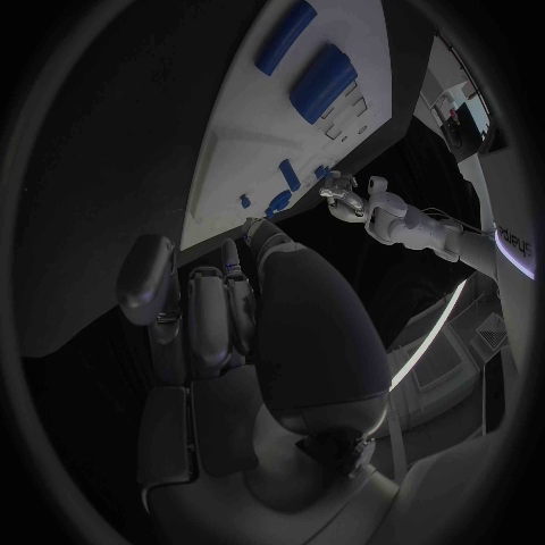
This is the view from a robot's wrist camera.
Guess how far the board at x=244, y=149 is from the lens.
13.0 centimeters

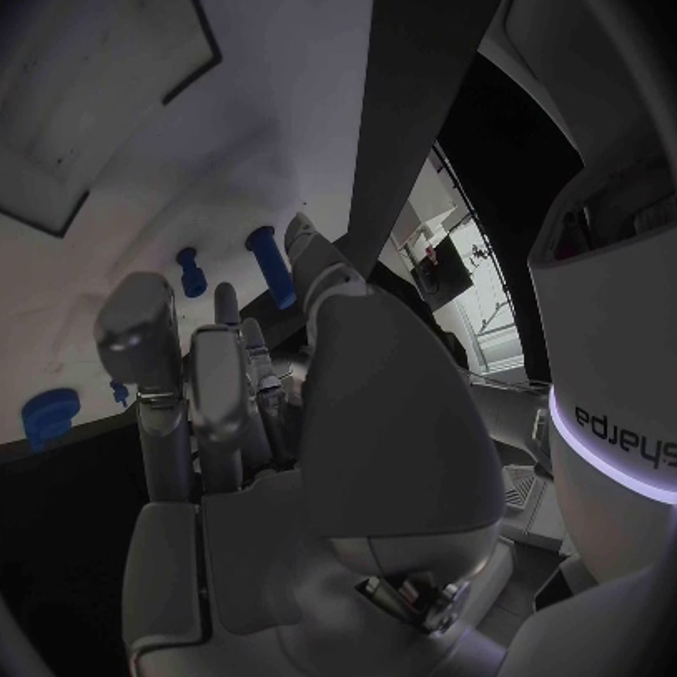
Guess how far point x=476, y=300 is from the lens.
326.0 centimeters

